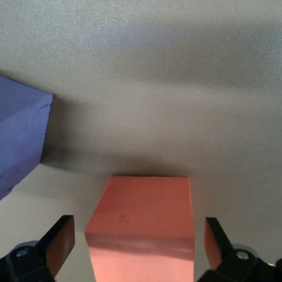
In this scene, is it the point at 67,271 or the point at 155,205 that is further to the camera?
the point at 67,271

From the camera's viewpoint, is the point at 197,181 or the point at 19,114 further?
the point at 197,181

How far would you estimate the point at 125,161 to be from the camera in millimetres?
172

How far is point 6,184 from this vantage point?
138 millimetres

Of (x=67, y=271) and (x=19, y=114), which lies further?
(x=67, y=271)

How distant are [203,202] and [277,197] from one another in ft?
0.18

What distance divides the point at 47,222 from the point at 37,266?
0.412ft

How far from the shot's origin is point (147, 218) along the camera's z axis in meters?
0.14

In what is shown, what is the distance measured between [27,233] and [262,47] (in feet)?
0.80

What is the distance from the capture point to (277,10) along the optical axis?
0.12 m

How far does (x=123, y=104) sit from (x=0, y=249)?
199 millimetres

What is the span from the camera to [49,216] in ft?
0.67

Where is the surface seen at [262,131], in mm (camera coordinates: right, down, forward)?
(83, -7, 150)

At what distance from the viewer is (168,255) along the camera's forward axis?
4.87 inches

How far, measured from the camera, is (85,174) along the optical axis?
18.1cm

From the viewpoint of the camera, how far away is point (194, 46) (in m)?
0.13

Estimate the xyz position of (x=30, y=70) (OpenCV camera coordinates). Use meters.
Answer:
(-0.072, -0.046, 0.152)
